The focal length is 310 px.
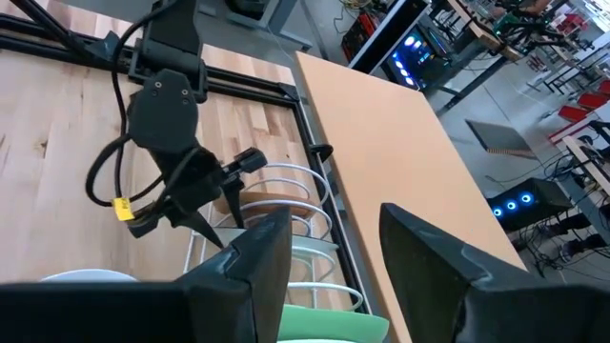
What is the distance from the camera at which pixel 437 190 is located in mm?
1065

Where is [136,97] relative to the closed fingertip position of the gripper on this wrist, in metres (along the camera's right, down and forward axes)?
(-0.157, -0.084, 0.159)

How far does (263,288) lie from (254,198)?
0.484m

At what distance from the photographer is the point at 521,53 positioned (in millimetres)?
2897

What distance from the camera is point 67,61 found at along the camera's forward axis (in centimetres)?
62.5

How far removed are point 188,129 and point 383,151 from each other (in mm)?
833

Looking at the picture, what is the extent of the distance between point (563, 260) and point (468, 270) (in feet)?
11.708

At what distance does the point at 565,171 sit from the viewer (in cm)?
257.2

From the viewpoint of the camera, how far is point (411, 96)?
142.3 cm

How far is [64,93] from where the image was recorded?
1.917 feet

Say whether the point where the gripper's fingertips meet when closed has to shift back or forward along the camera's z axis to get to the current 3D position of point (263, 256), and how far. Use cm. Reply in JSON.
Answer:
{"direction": "back", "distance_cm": 3.6}

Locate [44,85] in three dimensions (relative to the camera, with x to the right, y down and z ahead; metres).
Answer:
(-0.488, -0.163, 0.574)

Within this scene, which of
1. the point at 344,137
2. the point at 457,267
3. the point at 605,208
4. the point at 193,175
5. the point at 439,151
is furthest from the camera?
the point at 605,208

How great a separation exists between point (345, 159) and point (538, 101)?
5.174 metres

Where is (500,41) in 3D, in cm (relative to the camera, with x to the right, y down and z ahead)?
(177.1, -117.7, 274.8)

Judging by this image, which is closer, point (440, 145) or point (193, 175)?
point (193, 175)

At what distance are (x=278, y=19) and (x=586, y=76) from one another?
14.203 ft

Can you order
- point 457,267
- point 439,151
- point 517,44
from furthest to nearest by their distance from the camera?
1. point 517,44
2. point 439,151
3. point 457,267

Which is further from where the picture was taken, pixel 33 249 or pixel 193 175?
pixel 33 249

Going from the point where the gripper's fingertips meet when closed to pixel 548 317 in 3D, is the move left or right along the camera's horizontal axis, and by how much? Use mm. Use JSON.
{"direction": "right", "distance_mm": 22}

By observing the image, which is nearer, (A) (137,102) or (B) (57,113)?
(A) (137,102)

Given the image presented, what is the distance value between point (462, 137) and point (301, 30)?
2.070 meters

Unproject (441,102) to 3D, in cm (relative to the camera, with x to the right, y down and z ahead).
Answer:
(158.9, -80.5, 354.7)

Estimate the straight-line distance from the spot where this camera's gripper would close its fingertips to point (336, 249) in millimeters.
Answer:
610

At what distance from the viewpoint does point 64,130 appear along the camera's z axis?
1.788ft

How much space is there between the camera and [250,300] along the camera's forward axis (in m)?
0.063

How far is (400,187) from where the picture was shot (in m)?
0.963
